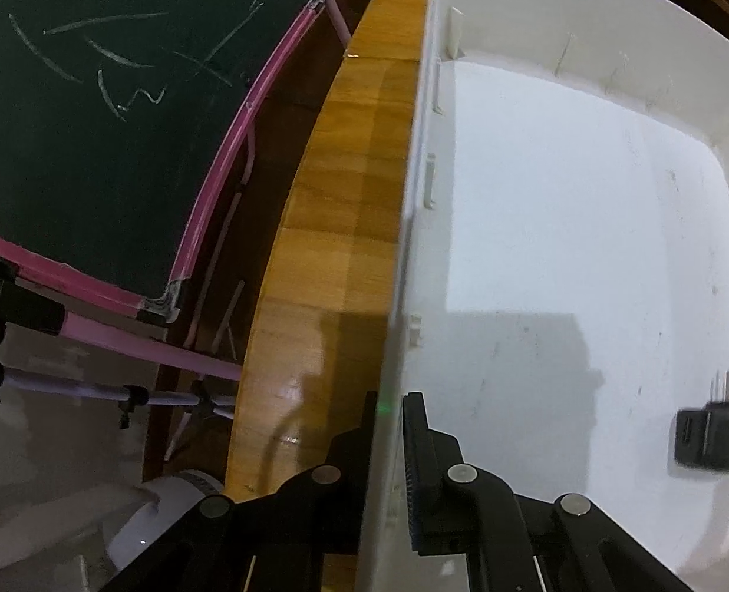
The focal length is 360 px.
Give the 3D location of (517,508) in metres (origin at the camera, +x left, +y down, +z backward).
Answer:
(-0.031, 0.044, -0.060)

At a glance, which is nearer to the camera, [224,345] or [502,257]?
[502,257]

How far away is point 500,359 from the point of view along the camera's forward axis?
13.2cm

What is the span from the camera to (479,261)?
0.143 meters

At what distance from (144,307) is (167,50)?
23.5 centimetres

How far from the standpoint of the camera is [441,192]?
0.152 metres

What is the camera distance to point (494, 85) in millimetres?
171

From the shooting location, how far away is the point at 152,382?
70.7cm

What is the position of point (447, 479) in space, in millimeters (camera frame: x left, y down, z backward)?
(-18, 41, -73)

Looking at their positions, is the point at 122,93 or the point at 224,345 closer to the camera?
the point at 122,93

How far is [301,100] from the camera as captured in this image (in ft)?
3.169

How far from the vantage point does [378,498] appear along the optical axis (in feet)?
0.229

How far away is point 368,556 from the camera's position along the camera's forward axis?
0.063 meters

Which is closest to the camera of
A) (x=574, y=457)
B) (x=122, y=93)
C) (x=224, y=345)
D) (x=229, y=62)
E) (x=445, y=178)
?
(x=574, y=457)

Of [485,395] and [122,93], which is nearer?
[485,395]

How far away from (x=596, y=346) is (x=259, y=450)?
14.7cm

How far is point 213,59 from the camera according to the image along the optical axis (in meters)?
0.289

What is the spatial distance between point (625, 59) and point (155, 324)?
1.332 feet

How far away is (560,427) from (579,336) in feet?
0.129

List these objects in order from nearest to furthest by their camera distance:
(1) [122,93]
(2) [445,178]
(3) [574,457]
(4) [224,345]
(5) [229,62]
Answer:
(3) [574,457], (2) [445,178], (1) [122,93], (5) [229,62], (4) [224,345]

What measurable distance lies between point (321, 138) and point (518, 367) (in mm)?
140

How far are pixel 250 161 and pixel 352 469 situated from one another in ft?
3.109

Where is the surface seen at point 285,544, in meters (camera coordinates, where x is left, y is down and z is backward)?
(0.016, 0.047, -0.056)
